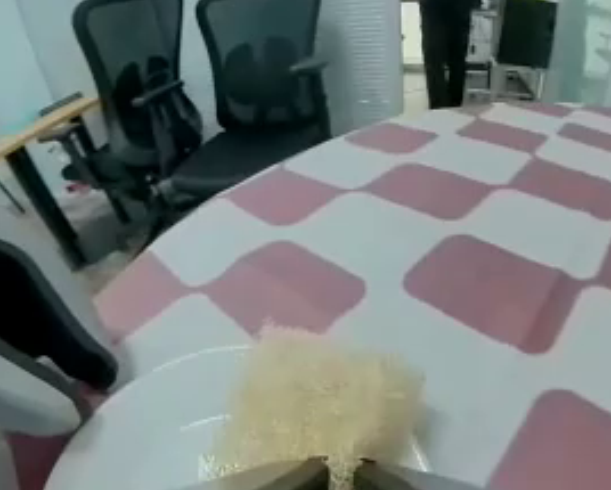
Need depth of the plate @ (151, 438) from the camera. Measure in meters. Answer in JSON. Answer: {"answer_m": 0.125}
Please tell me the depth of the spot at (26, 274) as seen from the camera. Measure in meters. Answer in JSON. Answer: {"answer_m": 0.150}
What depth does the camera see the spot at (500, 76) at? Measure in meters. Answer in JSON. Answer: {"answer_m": 2.439}
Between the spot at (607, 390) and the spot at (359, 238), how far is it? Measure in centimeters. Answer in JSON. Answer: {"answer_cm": 15.8}
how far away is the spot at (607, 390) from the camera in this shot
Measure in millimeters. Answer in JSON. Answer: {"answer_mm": 102}
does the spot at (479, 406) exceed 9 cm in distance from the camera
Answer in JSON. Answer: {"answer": true}
